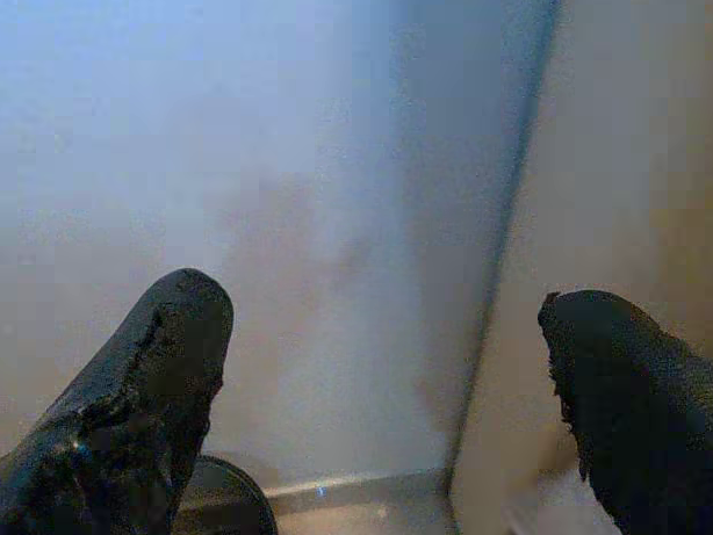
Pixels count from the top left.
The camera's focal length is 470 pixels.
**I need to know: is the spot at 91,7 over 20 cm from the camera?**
Yes

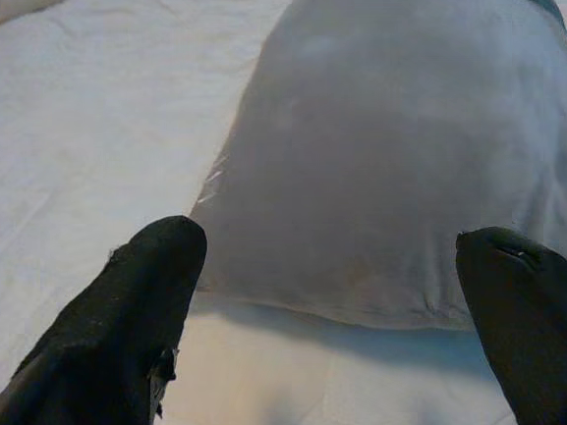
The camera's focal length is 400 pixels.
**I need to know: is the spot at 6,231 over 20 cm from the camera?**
Yes

